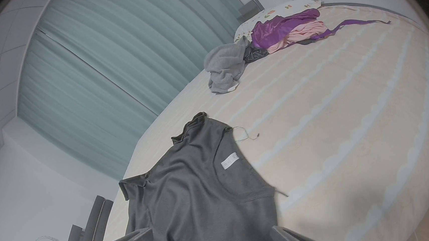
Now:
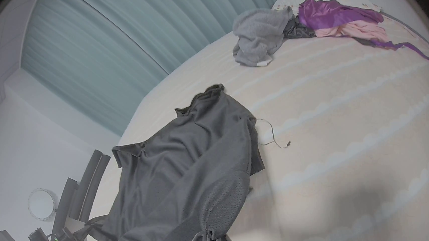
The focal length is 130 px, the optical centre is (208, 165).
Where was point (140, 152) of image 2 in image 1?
[145, 182]
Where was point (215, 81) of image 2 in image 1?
[199, 110]
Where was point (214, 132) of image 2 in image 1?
[205, 146]
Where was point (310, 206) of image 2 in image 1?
[284, 167]
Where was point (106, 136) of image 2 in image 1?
[107, 182]
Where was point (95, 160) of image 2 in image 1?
[98, 205]
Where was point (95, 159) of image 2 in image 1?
[98, 204]
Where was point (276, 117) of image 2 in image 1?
[246, 122]
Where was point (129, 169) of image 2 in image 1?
[136, 198]
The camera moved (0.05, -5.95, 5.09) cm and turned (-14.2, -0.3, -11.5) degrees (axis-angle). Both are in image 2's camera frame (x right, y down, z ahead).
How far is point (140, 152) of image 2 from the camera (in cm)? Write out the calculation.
In image 1: (145, 182)
Lens distortion: too large to triangulate
Estimated depth: about 42.9 cm
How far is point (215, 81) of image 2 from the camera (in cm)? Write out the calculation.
In image 1: (199, 110)
Lens distortion: too large to triangulate
Estimated depth: about 35.3 cm
